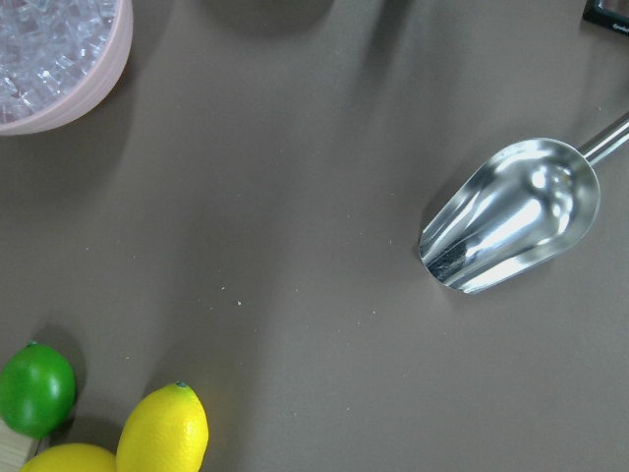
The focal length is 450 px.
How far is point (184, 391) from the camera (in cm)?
36.5
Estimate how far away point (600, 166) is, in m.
0.41
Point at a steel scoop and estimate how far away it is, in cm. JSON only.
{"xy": [527, 206], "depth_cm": 38.0}
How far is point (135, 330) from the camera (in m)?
0.39
